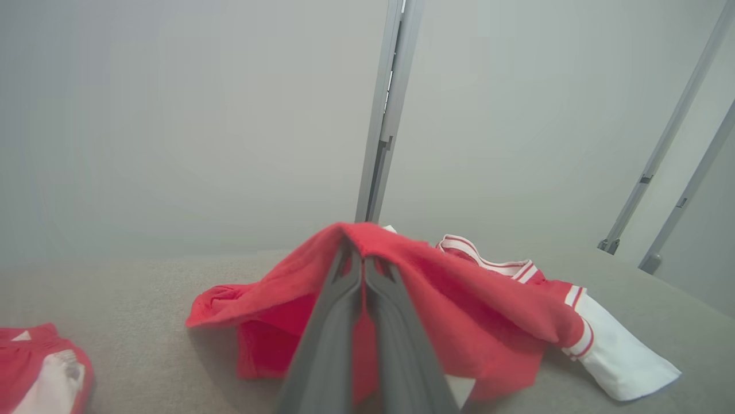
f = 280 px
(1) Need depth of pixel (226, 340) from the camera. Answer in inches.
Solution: Around 9.4 inches.
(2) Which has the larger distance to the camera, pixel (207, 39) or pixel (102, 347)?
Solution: Pixel (207, 39).
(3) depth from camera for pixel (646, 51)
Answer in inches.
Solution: Around 30.2 inches.
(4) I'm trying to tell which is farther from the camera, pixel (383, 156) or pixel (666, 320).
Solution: Pixel (383, 156).
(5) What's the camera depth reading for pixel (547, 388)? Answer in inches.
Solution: Around 9.4 inches.
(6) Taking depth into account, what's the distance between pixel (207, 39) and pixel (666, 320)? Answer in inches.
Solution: Around 32.1 inches.
